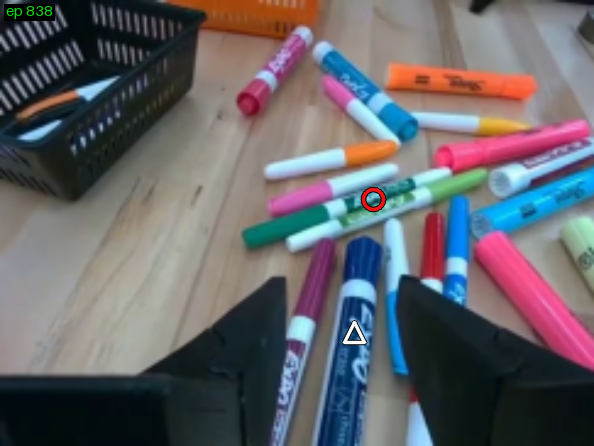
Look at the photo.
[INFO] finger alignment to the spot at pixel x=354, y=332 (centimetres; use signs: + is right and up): [1, -4]
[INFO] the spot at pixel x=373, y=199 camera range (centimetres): 22
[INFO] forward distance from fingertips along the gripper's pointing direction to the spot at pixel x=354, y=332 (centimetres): 4
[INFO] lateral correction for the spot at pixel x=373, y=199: right
